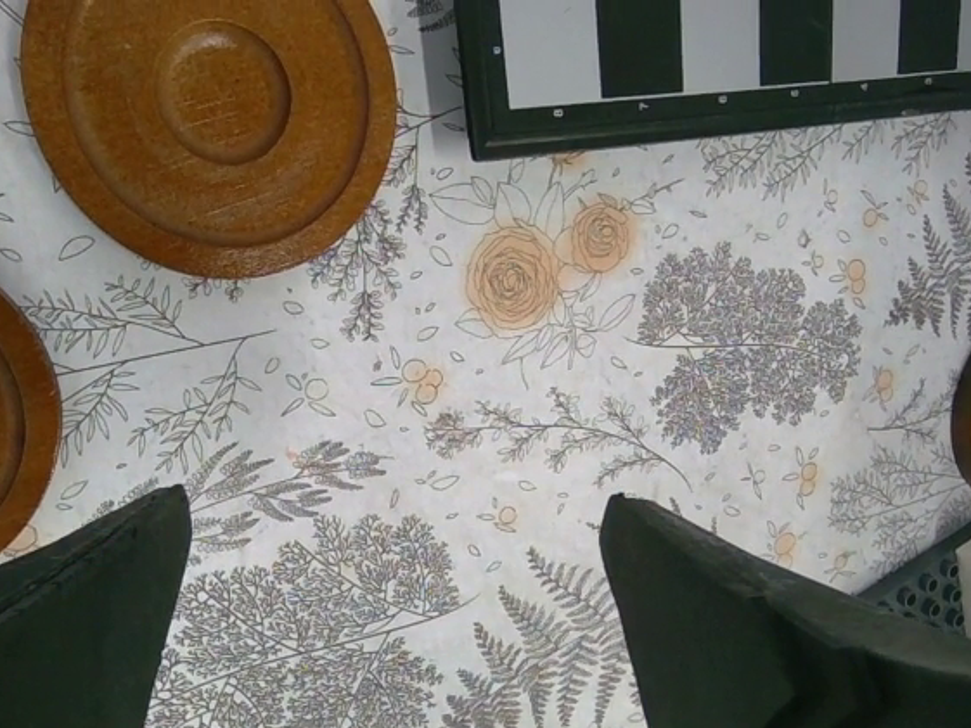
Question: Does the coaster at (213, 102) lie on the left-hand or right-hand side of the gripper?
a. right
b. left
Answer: b.

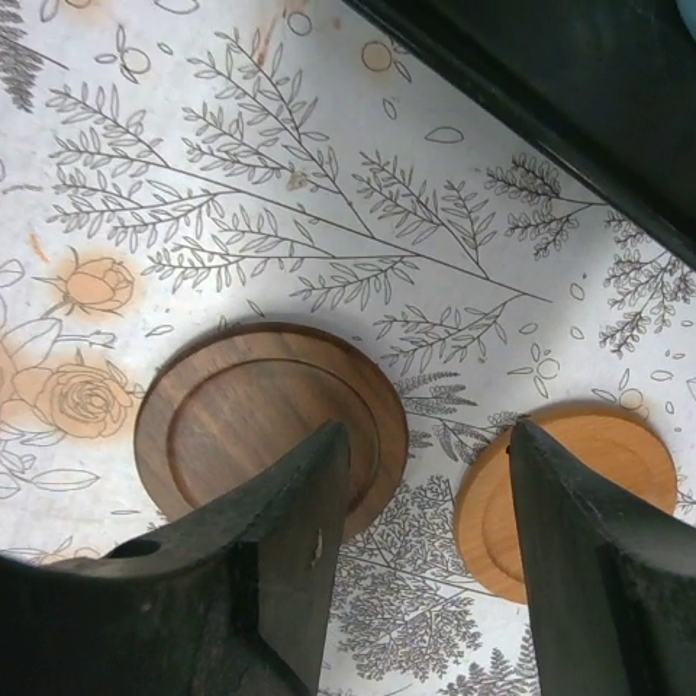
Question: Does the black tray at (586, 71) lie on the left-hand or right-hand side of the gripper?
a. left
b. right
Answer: b.

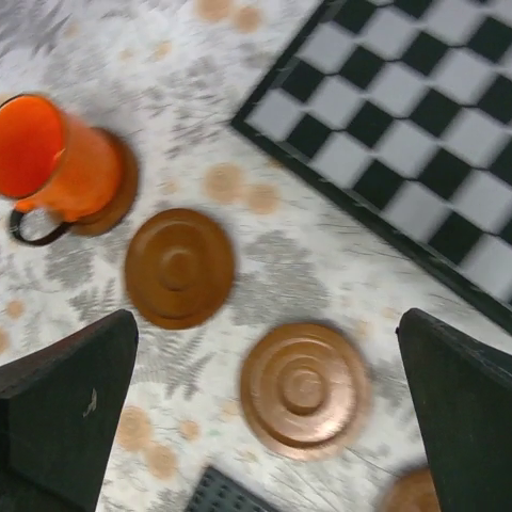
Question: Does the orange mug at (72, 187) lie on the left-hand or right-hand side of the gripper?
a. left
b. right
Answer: a.

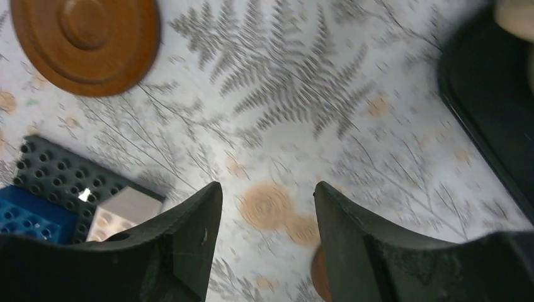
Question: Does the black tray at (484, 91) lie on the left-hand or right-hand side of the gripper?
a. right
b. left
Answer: a.

